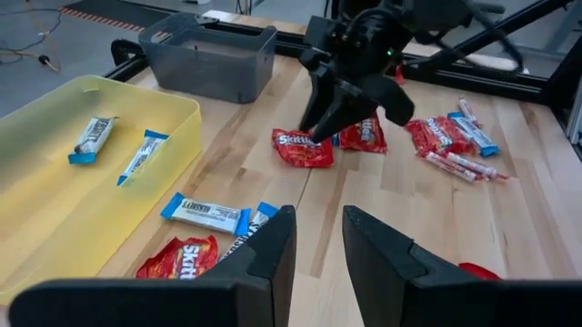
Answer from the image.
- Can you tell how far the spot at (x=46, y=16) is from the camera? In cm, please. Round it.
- around 283 centimeters
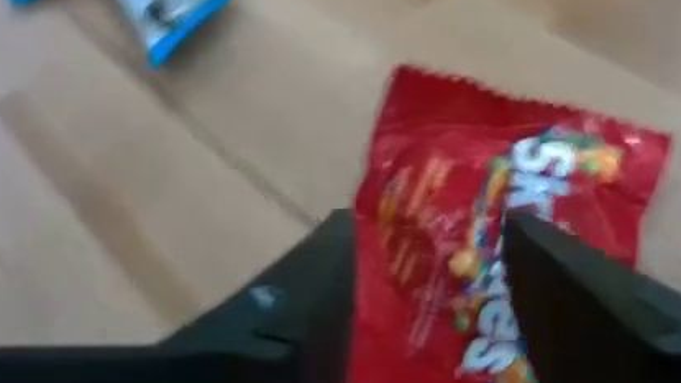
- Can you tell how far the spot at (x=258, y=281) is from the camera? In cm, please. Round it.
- around 8 centimeters
